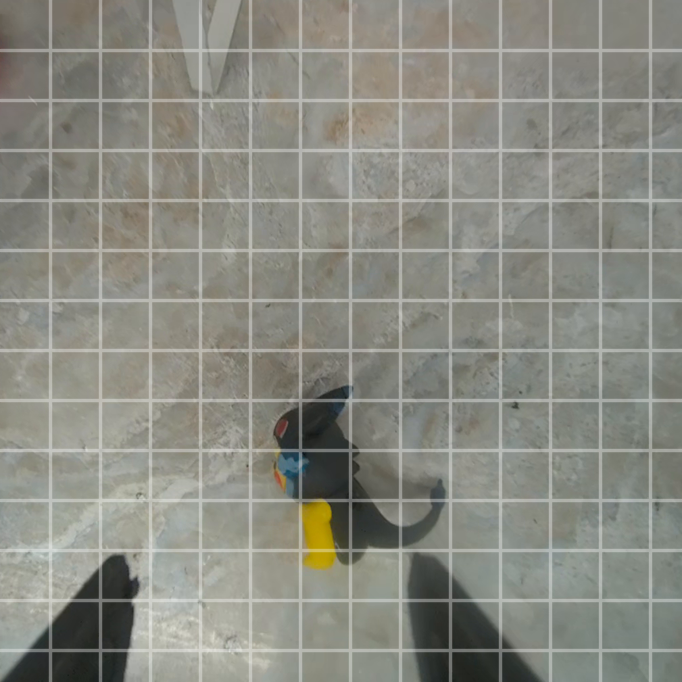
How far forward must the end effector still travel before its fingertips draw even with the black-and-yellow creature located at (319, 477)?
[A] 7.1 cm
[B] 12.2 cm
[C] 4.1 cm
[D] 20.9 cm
A
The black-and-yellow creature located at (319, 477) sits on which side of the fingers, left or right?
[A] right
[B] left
A
